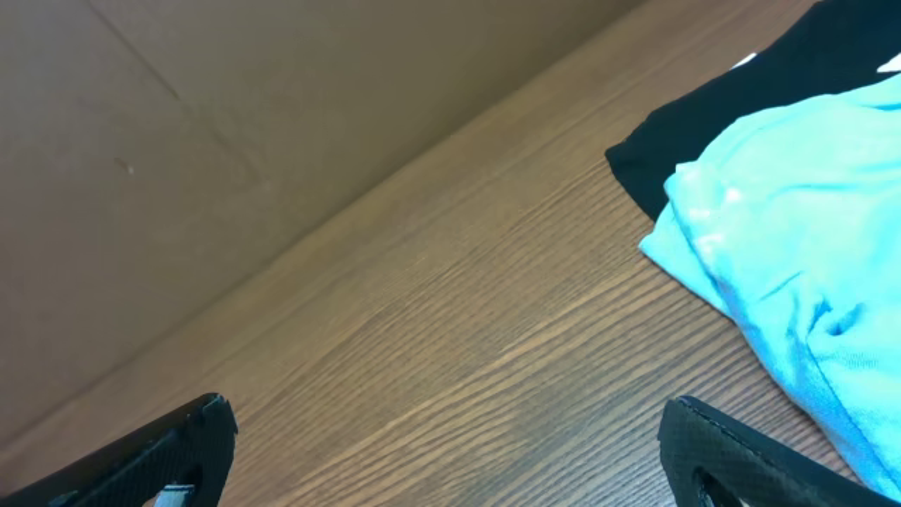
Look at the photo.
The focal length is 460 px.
The black fabric at (x=824, y=58) lies ahead of the gripper tips, along the gripper axis, by 30.2 cm.
For the fingers to point right at the black fabric at (x=824, y=58), the wrist-cam view says move up.
Relative to the jaws, the side-to-side position of the black fabric at (x=824, y=58) is 28.3 cm right.
